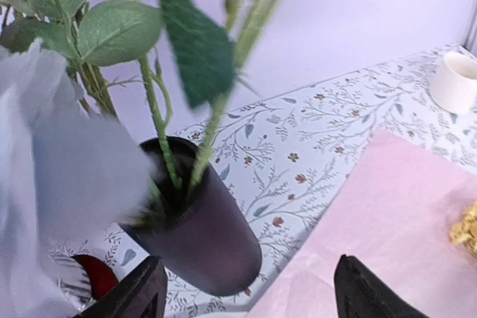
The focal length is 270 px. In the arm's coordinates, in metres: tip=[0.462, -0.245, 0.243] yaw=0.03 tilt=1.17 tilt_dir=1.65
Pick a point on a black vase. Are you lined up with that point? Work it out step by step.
Black vase: pixel (207, 244)
Spot straight below the gripper: (272, 310)
Gap right in the picture ≈ -0.038 m
Gap up in the picture ≈ 0.034 m
Picture right, in the arm's axes = (cos(yaw), sin(yaw)) = (cos(0.03), sin(0.03)) = (1.000, 0.030)
Picture up, in the arm's axes = (-sin(yaw), cos(yaw)) = (-0.030, 1.000)
Move = gap right * picture right + gap up * picture up = -0.038 * (1.000, 0.030) + 0.034 * (-0.030, 1.000) = (-0.039, 0.033) m
Target = tip + move = (0.462, -0.245) + (-0.039, 0.033) = (0.423, -0.212) m
Distance to move = sqrt((-0.039)^2 + 0.033^2) = 0.051 m
Lined up (within 0.02 m)? 0.051 >= 0.02, so no
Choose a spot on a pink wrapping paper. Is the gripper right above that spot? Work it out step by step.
Pink wrapping paper: pixel (390, 217)
Spot straight below the gripper: (272, 310)
Gap right in the picture ≈ 0.166 m
Gap up in the picture ≈ 0.104 m
Picture right, in the arm's axes = (cos(yaw), sin(yaw)) = (cos(0.03), sin(0.03)) = (1.000, 0.030)
Picture up, in the arm's axes = (-sin(yaw), cos(yaw)) = (-0.030, 1.000)
Move = gap right * picture right + gap up * picture up = 0.166 * (1.000, 0.030) + 0.104 * (-0.030, 1.000) = (0.163, 0.109) m
Target = tip + move = (0.462, -0.245) + (0.163, 0.109) = (0.625, -0.136) m
Distance to move = sqrt(0.163^2 + 0.109^2) = 0.196 m
Lined up (within 0.02 m)? 0.196 >= 0.02, so no
